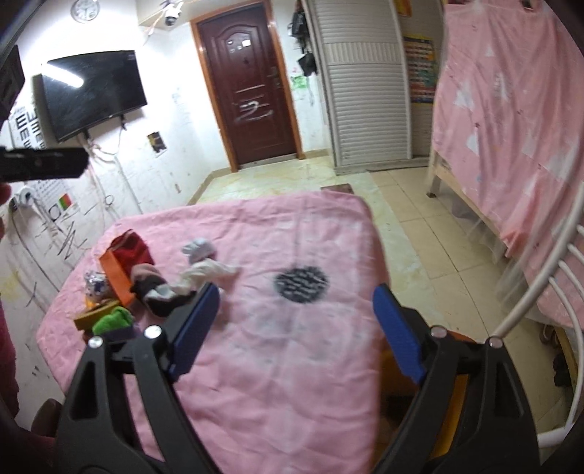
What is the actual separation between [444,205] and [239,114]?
2.276 m

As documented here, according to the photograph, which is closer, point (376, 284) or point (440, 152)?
point (376, 284)

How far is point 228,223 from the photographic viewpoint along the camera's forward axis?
318 mm

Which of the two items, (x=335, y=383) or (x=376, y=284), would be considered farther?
(x=376, y=284)

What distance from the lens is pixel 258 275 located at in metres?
0.231

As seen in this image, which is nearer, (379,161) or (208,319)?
(208,319)

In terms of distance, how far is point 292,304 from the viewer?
196 mm

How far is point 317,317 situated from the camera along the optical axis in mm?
181

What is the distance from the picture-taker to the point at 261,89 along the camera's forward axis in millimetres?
2138

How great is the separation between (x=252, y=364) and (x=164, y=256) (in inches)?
8.81

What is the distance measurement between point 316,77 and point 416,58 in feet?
3.162

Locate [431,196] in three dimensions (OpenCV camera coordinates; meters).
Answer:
(1.068, -0.263, 1.534)

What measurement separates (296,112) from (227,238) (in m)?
2.341

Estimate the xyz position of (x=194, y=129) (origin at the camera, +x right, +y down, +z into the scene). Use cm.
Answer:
(-120.1, -119.3, 228.0)

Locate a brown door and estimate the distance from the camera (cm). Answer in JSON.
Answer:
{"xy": [252, 91], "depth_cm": 214.9}

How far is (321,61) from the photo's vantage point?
141.2 cm

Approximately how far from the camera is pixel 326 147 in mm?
2402

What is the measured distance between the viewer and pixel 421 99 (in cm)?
157.3

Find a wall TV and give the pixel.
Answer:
(91, 91)

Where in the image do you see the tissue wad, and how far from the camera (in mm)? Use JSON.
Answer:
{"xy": [208, 272], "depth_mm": 217}
